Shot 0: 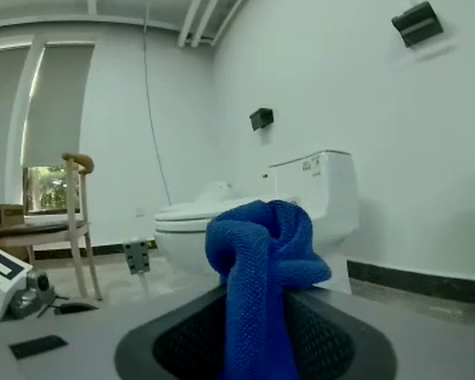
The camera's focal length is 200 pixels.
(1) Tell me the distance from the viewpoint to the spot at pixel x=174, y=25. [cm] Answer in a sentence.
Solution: It's roughly 213 centimeters from the lens.
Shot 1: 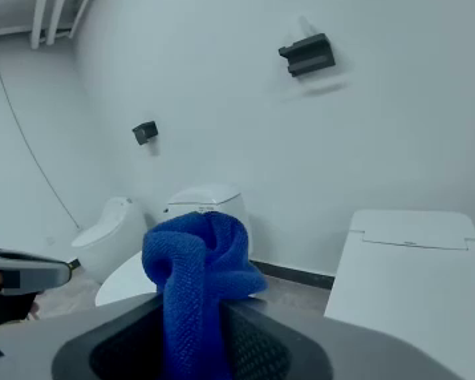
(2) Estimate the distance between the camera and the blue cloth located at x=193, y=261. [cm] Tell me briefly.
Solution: 8 centimeters or so.
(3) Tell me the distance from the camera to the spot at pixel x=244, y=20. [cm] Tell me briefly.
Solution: Roughly 73 centimeters.
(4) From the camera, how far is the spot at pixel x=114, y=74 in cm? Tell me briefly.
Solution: About 134 centimeters.
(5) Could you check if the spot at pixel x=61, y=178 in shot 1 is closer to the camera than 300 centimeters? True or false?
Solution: true
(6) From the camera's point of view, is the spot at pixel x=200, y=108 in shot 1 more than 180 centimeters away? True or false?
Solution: false
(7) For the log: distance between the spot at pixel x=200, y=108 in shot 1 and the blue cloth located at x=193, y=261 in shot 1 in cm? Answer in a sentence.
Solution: I'd say 108 centimeters.
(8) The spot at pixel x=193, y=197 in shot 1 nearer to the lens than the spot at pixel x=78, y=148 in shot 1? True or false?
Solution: true
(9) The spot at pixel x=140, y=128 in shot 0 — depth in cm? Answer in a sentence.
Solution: It's roughly 213 centimeters from the lens.
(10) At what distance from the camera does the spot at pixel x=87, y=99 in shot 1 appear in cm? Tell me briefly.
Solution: Close to 178 centimeters.
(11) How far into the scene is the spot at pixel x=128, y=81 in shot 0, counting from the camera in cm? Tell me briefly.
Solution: Roughly 209 centimeters from the viewpoint.
